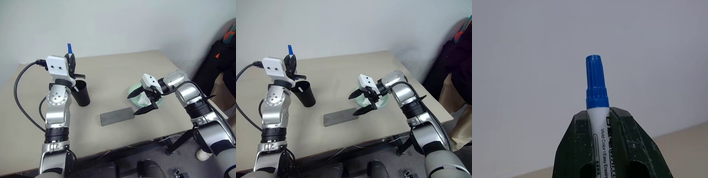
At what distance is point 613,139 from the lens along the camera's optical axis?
0.08m

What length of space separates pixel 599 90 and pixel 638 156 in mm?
44

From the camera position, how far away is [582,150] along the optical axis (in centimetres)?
6.3

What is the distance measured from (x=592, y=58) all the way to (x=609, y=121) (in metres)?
0.04

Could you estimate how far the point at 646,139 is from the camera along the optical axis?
66mm

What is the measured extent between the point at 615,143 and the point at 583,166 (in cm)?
2.4

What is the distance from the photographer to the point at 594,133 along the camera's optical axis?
8.9 cm

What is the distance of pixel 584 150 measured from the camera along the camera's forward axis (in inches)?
2.46

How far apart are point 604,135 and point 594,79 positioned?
1.21 inches

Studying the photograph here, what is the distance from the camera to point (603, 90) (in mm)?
97

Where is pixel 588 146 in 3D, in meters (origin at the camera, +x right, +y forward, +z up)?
(-0.001, 0.064, -0.021)

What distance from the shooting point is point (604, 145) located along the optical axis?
0.09 meters

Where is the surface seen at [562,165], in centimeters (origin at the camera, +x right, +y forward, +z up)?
(-0.9, 6.0, -2.6)

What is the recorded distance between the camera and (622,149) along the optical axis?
65mm

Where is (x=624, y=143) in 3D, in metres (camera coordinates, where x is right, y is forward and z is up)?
(0.013, 0.065, -0.020)

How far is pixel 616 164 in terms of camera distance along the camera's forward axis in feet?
0.24
